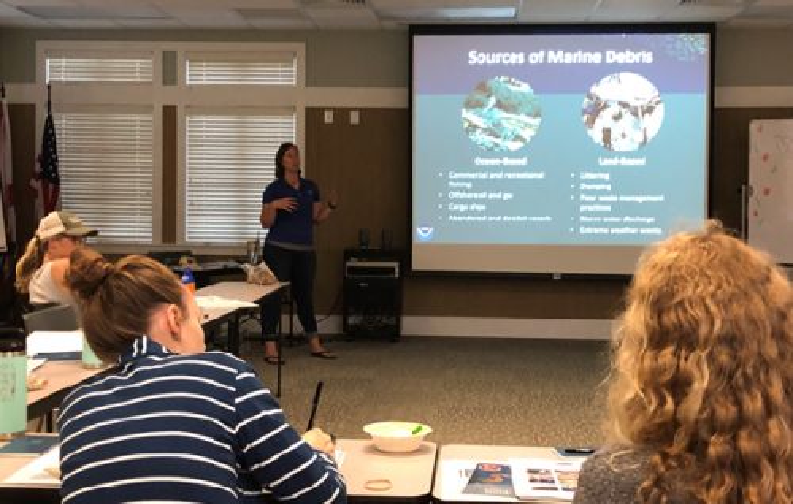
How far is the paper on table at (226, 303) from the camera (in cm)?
450.0
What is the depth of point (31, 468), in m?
1.876
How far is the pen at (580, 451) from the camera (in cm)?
211.5
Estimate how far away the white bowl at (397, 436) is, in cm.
208.2
